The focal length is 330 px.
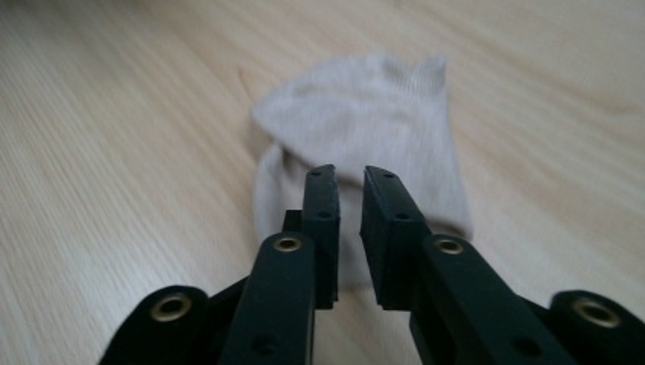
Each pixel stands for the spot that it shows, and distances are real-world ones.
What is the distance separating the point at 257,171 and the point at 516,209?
106mm

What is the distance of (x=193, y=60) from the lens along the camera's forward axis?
0.584ft

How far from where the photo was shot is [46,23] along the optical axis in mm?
193

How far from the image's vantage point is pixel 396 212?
7.4 cm

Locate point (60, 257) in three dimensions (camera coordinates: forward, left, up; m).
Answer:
(0.123, 0.098, -0.028)

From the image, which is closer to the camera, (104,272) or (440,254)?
(440,254)

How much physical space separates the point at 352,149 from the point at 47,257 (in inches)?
4.86

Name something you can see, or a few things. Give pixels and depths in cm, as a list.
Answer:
- sock (365, 130): 14.2 cm

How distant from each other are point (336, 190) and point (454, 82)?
11.8 cm

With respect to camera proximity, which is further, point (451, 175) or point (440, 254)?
point (451, 175)

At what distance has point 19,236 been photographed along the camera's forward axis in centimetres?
12.7

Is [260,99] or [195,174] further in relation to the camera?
[260,99]

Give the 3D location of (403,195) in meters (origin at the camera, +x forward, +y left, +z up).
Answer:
(0.083, -0.020, -0.003)

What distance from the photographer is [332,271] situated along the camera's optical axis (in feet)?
0.247

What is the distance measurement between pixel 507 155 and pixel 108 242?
16.9 centimetres

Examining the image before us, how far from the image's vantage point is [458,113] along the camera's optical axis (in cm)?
15.8

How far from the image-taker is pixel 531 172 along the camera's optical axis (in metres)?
0.142

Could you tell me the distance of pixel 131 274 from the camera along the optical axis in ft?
0.394
